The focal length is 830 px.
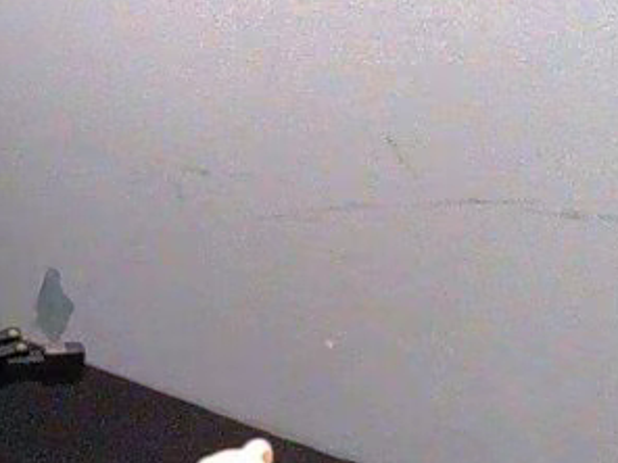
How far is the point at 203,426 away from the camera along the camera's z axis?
0.590 metres

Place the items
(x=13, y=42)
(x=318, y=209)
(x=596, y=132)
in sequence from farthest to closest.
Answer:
(x=13, y=42) → (x=318, y=209) → (x=596, y=132)

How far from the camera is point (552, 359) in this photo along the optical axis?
0.446 metres

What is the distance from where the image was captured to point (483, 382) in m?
0.474

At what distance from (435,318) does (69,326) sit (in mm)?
391

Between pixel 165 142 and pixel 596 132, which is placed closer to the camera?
pixel 596 132

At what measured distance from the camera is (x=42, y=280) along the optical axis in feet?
2.501

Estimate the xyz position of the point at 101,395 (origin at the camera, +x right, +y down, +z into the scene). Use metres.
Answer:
(-0.170, 0.134, 0.652)

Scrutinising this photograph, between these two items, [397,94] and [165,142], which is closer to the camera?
[397,94]

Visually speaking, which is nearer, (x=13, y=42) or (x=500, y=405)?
(x=500, y=405)

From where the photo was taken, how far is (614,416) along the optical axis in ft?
1.405

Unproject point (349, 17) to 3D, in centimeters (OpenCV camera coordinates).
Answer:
(2.2, -12.3, 49.3)

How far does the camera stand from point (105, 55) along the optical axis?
642mm

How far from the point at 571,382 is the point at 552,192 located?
98 mm

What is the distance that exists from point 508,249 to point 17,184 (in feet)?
1.615

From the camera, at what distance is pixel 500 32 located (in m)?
0.437

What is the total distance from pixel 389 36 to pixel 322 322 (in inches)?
7.20

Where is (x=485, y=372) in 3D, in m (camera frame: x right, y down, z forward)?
(0.097, 0.079, 0.472)

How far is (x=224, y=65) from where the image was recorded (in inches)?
22.14

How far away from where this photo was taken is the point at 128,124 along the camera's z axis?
637mm

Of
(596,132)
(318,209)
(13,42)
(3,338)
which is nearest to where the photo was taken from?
(3,338)

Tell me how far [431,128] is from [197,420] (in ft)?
0.909

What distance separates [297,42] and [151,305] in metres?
0.254
